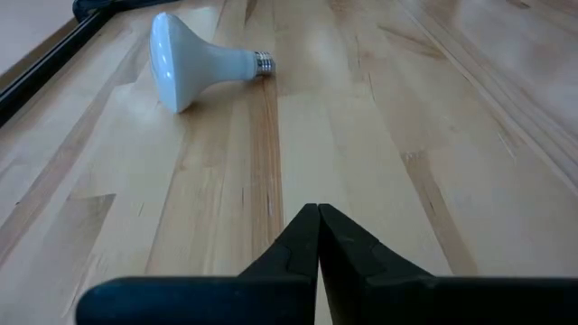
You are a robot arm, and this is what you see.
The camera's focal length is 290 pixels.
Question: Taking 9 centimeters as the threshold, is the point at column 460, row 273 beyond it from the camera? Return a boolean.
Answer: true

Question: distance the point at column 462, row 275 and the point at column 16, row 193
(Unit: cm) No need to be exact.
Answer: 36 centimeters

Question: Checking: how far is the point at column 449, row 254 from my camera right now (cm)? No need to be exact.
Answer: 17 centimeters

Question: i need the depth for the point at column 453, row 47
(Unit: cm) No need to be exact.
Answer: 33 centimeters

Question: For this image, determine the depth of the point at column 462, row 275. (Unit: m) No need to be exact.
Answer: 0.16 meters

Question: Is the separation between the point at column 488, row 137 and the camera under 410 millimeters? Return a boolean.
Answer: true

